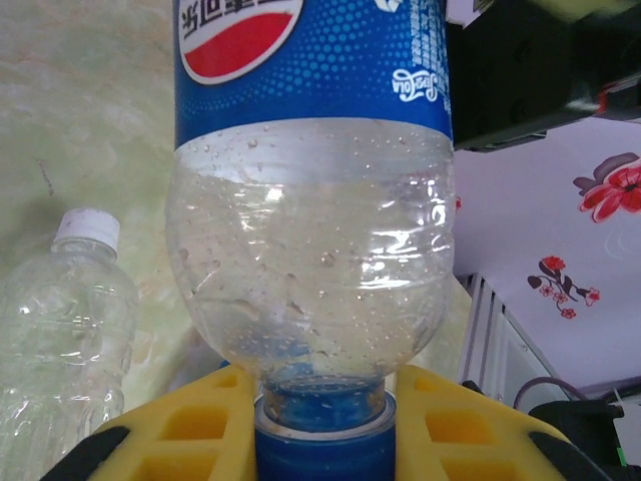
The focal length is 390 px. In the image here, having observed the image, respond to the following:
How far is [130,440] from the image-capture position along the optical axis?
61 mm

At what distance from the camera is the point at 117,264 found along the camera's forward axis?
26.0cm

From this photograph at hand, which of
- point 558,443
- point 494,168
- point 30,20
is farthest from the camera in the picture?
point 494,168

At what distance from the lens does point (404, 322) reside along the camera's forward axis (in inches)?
2.69

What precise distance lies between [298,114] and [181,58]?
27 millimetres

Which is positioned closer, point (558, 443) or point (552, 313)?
point (558, 443)

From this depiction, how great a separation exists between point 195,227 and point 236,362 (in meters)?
0.025

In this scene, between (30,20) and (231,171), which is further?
(30,20)

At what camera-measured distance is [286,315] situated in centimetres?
6.4

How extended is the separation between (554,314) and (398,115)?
672 millimetres

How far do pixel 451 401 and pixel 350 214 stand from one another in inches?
1.58

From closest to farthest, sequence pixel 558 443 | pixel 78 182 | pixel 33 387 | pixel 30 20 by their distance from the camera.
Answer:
pixel 558 443, pixel 33 387, pixel 78 182, pixel 30 20

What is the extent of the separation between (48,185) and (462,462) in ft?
0.935

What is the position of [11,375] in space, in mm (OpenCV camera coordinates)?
(-123, 54, 155)

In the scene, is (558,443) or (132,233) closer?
(558,443)

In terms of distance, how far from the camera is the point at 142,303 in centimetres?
26.0

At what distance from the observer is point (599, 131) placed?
47.5 cm

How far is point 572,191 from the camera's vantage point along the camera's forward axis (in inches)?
20.49

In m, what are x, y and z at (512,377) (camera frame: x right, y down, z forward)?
(0.275, 0.196, 0.559)

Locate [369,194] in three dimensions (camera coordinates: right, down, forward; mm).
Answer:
(8, -7, 64)

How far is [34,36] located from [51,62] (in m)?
0.023

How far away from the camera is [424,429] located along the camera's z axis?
0.065 metres

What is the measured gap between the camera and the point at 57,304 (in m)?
0.178
